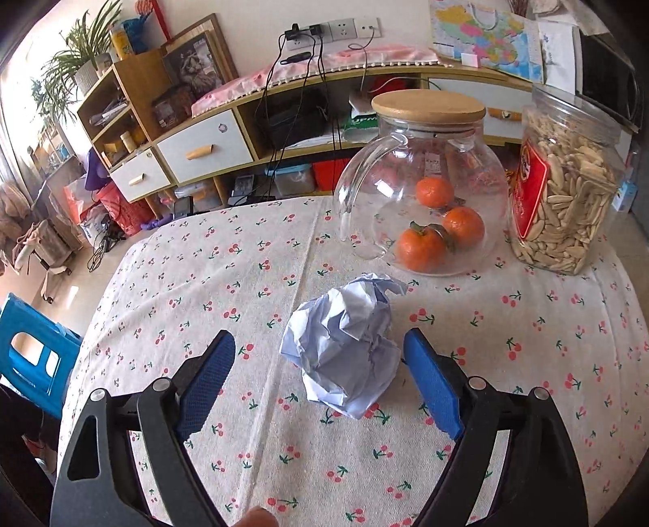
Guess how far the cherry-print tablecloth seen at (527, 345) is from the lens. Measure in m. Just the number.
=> 0.130
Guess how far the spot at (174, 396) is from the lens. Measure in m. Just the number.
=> 0.065
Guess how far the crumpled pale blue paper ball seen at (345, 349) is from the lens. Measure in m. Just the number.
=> 0.113
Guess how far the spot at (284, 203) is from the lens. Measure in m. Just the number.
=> 0.296
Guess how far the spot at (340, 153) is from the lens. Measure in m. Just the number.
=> 0.726
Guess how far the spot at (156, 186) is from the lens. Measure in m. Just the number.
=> 0.870
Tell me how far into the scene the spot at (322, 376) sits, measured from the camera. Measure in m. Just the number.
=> 0.111
